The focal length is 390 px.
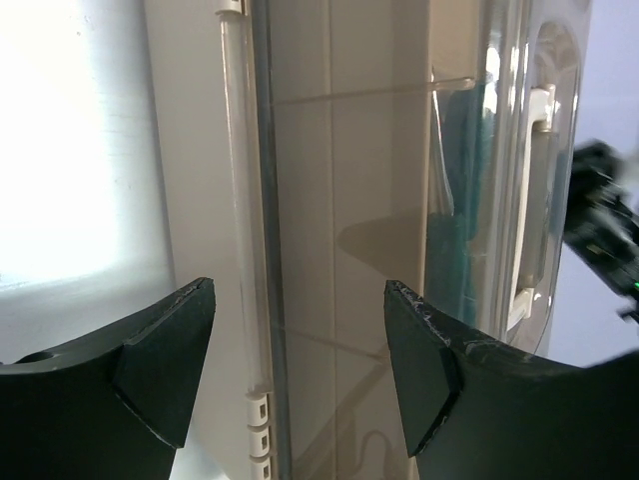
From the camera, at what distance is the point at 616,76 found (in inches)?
24.10

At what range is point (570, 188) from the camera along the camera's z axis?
363 mm

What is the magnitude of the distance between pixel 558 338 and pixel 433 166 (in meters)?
0.750

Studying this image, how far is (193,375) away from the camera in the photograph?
0.125 m

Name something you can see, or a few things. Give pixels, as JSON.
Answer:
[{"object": "toolbox", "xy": [339, 200]}]

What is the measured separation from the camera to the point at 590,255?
1.258 ft

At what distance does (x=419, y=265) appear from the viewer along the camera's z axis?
0.153m

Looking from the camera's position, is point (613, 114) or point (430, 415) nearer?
point (430, 415)

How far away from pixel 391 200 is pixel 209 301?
78 mm

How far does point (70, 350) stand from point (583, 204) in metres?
0.417

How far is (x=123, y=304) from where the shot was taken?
259 mm

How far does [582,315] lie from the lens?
0.700 m

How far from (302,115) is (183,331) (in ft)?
0.325

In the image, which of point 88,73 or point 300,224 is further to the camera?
point 88,73

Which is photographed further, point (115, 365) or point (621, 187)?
point (621, 187)

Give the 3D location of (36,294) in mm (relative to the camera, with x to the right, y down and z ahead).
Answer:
(-156, 29, 219)

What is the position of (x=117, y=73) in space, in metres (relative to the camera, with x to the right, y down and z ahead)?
(-0.119, -0.104, 0.237)

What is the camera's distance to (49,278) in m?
0.223
